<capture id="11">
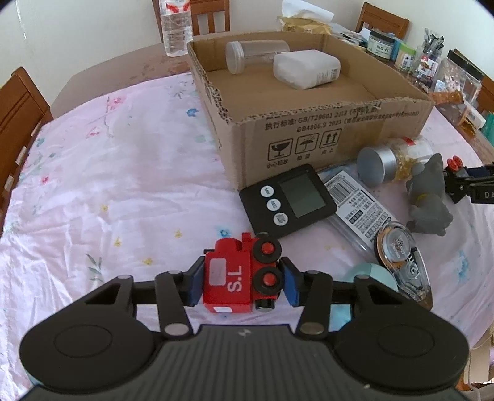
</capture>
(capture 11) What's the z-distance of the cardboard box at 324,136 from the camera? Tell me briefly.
Somewhere near 174 mm.
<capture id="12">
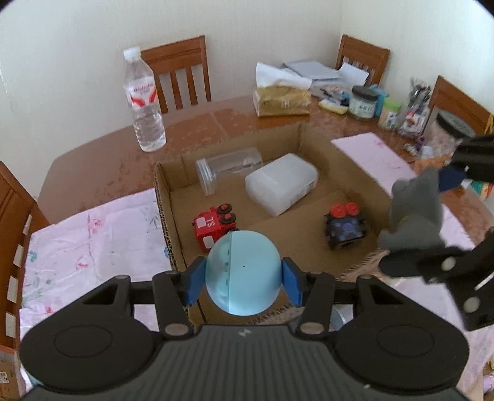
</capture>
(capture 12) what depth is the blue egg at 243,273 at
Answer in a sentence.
The depth is 131 mm.
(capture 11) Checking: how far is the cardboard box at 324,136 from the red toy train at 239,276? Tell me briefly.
127 mm or so.
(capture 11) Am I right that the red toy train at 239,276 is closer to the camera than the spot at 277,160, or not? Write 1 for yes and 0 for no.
1
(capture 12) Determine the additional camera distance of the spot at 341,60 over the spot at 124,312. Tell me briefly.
Estimated 1112 mm.
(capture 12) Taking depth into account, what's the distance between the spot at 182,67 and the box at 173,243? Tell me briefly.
About 1066 mm, straight-line.
